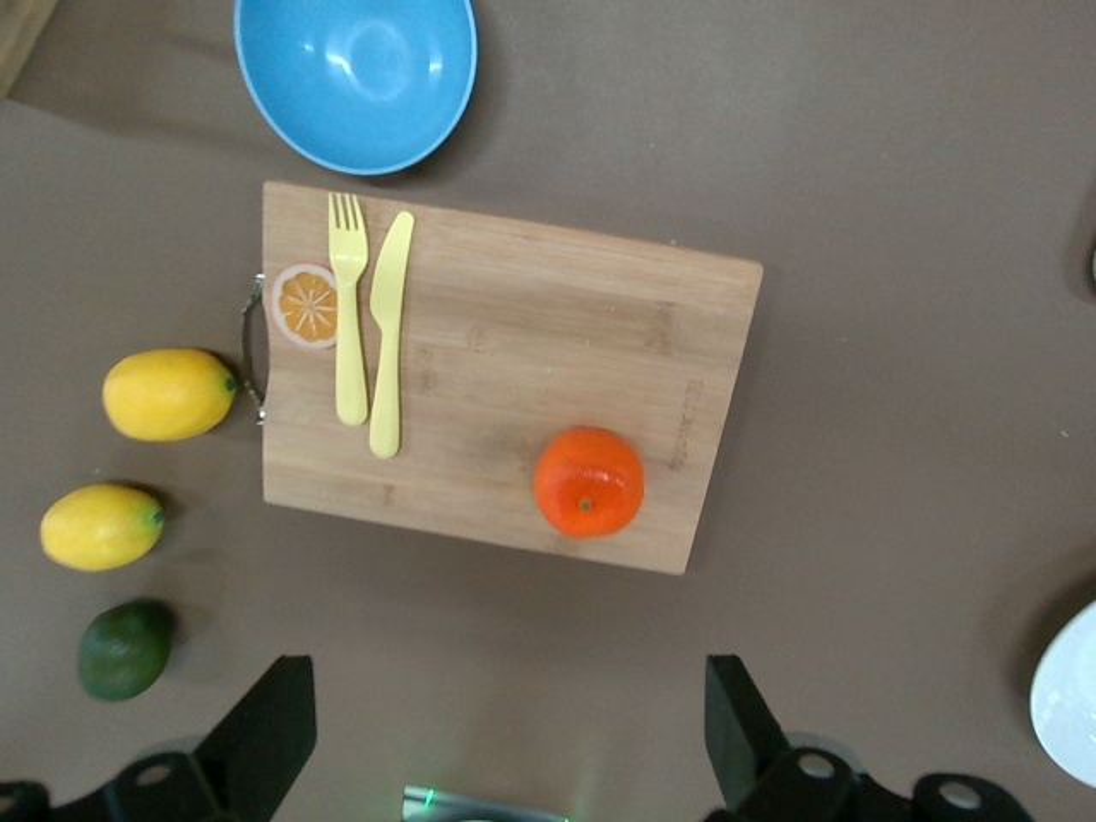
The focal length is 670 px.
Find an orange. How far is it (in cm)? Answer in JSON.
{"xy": [588, 483], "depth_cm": 42.7}
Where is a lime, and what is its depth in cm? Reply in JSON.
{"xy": [127, 641], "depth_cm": 52.3}
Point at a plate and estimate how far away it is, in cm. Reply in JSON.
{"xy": [360, 81], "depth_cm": 40.6}
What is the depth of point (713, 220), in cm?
43.1
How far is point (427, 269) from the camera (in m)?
0.444
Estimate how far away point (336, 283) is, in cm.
44.7
